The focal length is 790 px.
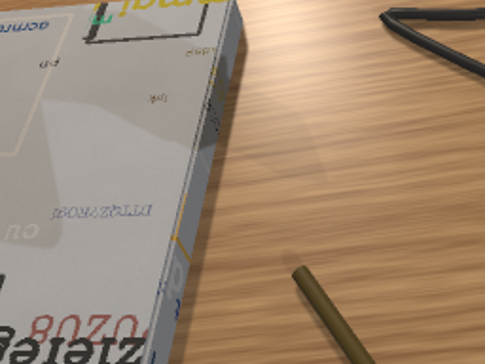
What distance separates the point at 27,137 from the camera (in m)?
0.23

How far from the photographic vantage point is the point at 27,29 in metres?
0.26

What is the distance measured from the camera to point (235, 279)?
19.2 centimetres

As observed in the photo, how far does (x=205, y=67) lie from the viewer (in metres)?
0.23

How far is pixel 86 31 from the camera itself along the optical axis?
248mm
